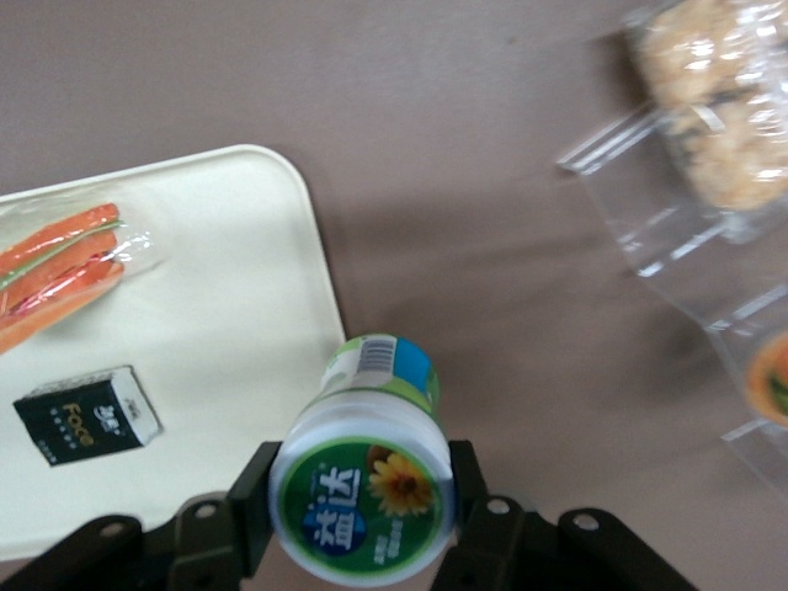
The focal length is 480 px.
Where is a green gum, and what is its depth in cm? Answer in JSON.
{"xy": [362, 484], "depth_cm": 13.4}
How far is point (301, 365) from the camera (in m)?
0.324
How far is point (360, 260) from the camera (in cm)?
30.3
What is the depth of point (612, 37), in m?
0.257
